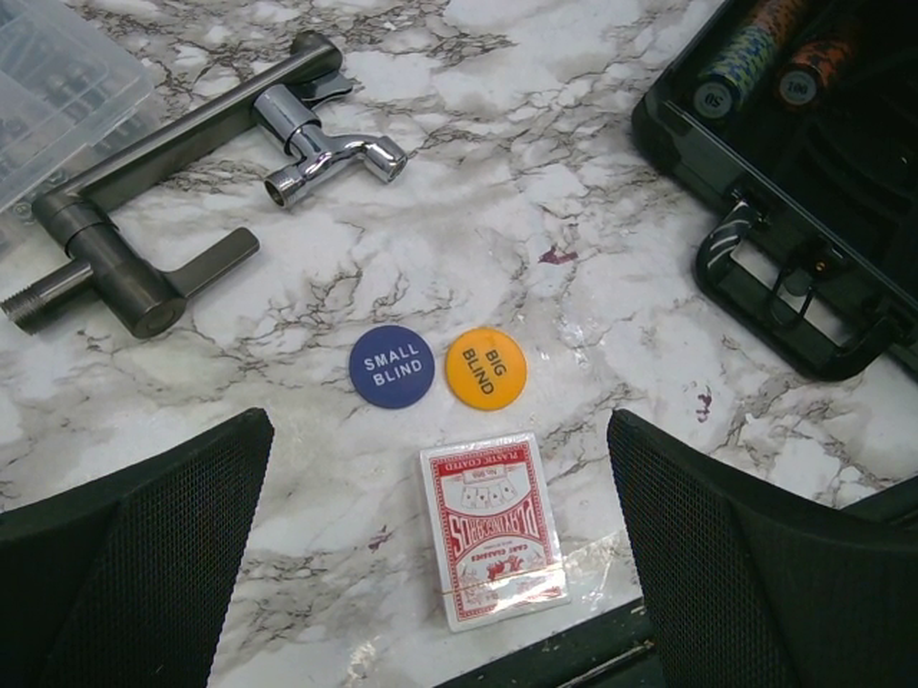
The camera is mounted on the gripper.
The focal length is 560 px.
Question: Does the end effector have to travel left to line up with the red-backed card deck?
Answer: nope

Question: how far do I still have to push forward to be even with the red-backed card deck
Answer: 1.2 inches

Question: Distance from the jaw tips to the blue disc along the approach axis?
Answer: 4.5 inches

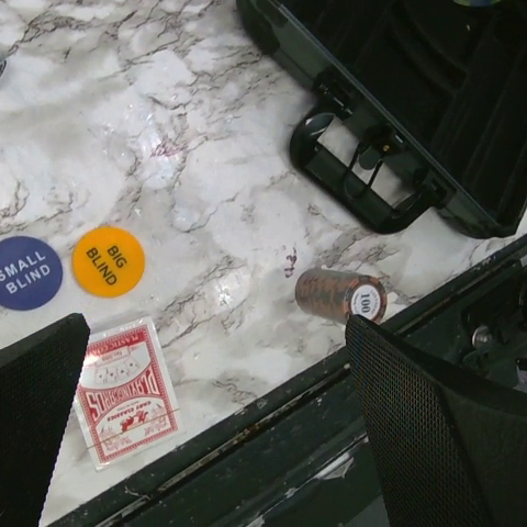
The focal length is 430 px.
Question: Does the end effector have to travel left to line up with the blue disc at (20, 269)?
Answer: yep

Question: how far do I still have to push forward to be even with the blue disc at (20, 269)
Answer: 3.7 inches

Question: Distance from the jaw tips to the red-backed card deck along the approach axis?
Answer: 1.2 inches

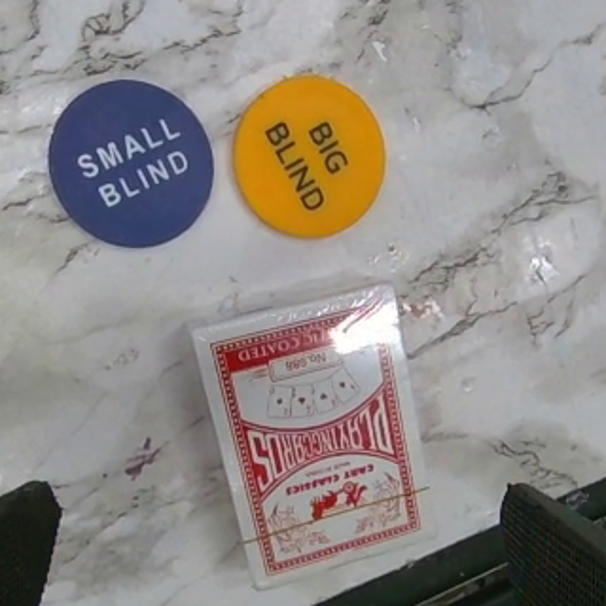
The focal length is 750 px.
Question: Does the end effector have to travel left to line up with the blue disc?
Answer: yep

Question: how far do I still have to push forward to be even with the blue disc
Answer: 4.6 inches

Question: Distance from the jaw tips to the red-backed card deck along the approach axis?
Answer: 2.9 inches

